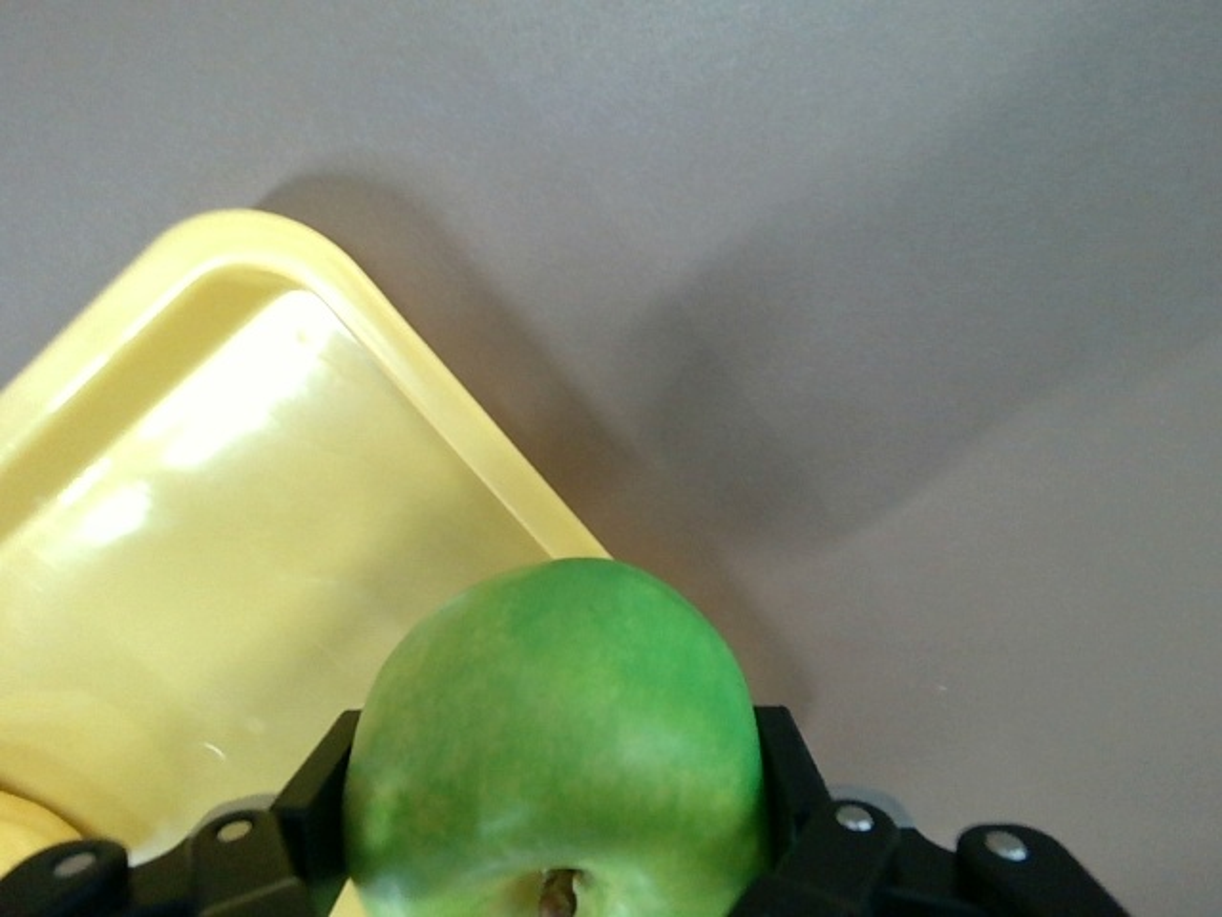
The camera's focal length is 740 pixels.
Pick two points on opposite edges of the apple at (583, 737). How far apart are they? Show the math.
Physical span: about 7.1 cm
Edge pixels: (356, 737), (758, 737)
Span in the image = 758 - 356 = 402 px
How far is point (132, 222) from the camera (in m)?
0.21
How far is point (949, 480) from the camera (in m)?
0.24
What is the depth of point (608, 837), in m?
0.12
